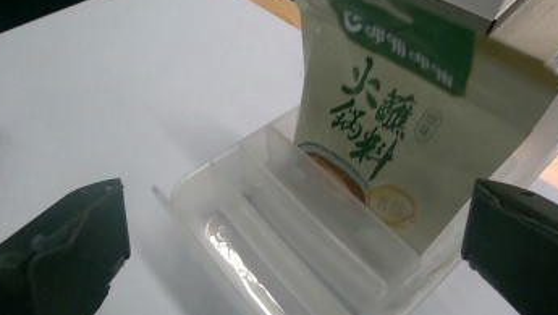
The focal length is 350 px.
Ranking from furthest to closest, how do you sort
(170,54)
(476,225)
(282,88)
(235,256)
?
(170,54), (282,88), (235,256), (476,225)

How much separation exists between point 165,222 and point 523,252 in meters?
0.239

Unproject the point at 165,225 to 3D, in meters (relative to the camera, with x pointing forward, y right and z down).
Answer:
(0.264, -0.087, 0.052)

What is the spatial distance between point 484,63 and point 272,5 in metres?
0.396

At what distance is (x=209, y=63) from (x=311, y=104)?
198 millimetres

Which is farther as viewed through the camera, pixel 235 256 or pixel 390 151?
pixel 235 256

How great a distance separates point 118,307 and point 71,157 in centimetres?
14.5

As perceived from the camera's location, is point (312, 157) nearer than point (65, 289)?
No

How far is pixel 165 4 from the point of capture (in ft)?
1.468

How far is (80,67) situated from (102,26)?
0.247 ft

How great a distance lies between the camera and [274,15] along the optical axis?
43.6cm

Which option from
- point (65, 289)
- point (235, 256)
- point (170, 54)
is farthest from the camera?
point (170, 54)

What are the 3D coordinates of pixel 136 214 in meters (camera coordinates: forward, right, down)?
(0.269, -0.111, 0.044)

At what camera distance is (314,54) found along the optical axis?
20.5cm

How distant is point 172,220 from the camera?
26.7 cm

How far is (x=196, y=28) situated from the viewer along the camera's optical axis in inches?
16.42

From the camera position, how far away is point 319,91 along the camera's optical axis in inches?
8.35

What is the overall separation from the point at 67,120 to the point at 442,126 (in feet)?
1.050

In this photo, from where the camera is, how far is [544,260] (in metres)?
0.068

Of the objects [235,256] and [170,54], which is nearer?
[235,256]

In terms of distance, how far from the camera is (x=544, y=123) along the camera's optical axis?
0.232 m

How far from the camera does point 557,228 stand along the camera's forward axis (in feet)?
0.223

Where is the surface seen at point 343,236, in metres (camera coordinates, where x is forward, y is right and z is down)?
(0.244, 0.045, 0.055)
